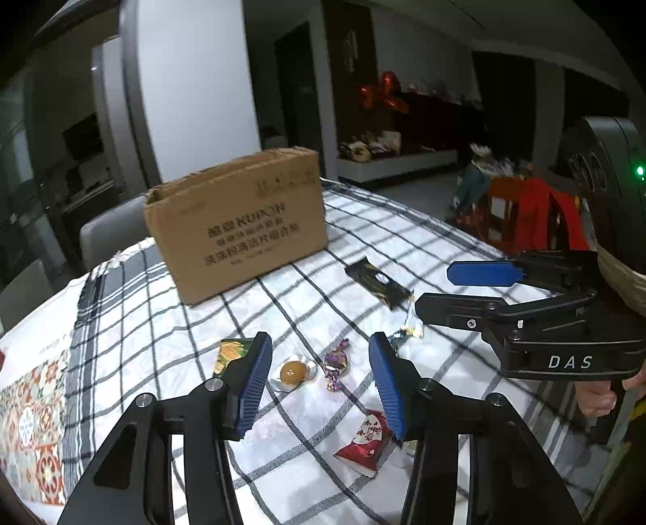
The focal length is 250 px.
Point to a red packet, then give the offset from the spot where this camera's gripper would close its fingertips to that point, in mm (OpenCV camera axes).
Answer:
(365, 444), offset (34, 90, 19)

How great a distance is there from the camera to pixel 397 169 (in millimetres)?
2430

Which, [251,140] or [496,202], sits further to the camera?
[251,140]

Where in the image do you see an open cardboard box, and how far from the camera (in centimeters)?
[238,226], 29.2 centimeters

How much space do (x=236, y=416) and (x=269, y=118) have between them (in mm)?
3753

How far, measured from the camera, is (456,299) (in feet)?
0.391

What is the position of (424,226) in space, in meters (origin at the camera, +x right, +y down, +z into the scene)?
(0.191, -0.088, 0.420)

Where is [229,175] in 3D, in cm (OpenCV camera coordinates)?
(-10.3, -11.4, 25.5)

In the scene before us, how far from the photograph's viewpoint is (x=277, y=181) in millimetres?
289

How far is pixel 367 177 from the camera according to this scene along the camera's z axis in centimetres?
227.9

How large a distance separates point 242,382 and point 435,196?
2.731 metres

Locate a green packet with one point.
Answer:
(232, 355)

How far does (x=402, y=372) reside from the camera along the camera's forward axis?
0.085m

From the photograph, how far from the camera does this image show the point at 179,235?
25.5 cm

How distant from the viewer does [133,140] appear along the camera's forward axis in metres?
0.895

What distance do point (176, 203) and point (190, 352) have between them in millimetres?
171

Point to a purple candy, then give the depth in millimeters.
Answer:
(337, 366), 214 millimeters

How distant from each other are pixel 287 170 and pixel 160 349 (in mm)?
277

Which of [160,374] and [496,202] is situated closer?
[160,374]

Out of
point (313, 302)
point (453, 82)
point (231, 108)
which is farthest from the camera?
point (453, 82)

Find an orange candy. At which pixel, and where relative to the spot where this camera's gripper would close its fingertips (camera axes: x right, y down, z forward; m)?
(293, 372), offset (-0.024, 0.055, 0.084)

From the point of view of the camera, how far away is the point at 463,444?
145 millimetres
